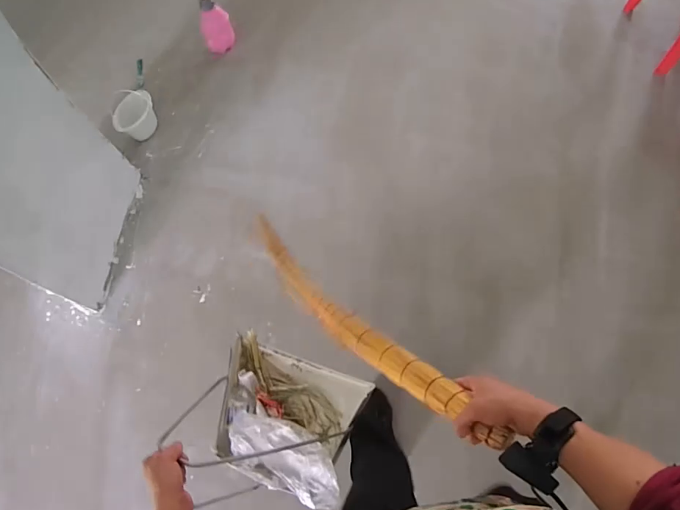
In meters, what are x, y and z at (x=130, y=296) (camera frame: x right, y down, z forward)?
(-0.760, 0.146, 1.484)

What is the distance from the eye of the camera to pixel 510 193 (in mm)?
1309

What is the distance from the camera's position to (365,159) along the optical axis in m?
1.394

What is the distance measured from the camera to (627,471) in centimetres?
31.4

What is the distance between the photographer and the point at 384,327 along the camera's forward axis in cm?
121.7

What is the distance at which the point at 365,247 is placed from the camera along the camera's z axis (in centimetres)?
129.1

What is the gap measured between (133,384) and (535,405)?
1367 mm

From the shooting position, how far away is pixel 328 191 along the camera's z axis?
1.376 meters

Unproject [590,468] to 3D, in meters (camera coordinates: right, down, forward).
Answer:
(0.223, 0.211, 0.349)

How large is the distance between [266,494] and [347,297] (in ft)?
1.891

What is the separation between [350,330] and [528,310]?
698 millimetres

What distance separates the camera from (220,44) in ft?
5.409

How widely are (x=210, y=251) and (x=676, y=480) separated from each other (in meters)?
1.378

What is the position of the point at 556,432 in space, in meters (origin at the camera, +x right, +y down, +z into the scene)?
(0.200, 0.178, 0.382)

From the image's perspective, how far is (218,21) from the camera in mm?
1570

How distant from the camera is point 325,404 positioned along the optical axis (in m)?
1.050
